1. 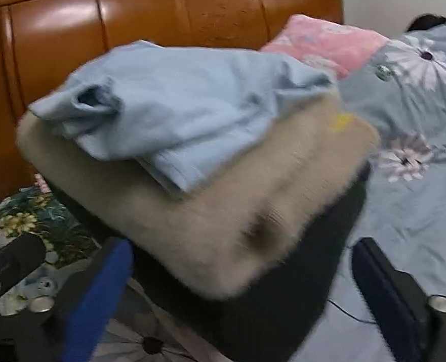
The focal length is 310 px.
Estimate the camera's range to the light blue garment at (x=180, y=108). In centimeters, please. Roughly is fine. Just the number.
16
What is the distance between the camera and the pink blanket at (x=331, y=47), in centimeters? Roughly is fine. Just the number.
62
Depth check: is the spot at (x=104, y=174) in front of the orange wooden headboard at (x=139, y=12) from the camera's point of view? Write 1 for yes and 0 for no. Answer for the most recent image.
1
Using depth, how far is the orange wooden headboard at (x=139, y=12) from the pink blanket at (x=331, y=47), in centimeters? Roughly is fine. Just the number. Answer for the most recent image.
53
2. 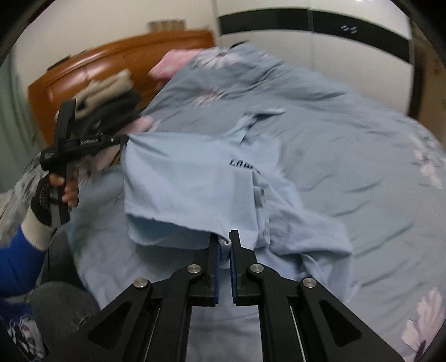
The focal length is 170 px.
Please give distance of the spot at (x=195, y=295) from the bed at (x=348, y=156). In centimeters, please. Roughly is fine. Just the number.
44
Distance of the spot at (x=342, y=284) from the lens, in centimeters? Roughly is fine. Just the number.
16
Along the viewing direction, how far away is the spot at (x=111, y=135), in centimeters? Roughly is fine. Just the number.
45
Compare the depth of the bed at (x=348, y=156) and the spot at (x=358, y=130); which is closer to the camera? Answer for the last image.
bed at (x=348, y=156)
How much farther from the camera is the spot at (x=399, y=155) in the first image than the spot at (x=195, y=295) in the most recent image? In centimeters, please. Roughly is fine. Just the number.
49
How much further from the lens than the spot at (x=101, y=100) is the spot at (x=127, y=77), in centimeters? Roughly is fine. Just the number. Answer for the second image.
5
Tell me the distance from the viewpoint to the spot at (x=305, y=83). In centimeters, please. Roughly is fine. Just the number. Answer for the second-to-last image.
20
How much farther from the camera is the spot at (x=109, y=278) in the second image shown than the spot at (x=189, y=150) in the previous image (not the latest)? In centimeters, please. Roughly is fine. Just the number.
6
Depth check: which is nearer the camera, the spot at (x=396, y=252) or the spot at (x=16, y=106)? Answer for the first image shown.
spot at (x=396, y=252)
